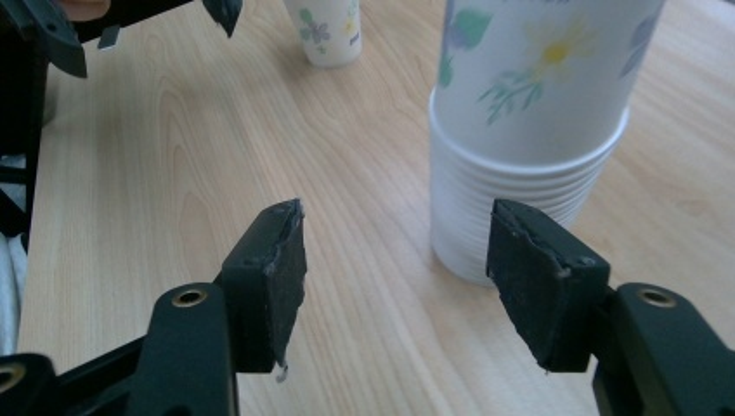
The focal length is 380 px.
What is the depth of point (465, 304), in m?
0.21
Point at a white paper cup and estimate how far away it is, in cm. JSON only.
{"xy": [474, 179], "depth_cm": 14.5}
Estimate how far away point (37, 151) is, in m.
0.37
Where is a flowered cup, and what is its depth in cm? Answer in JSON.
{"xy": [325, 19], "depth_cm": 30.9}
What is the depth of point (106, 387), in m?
0.06
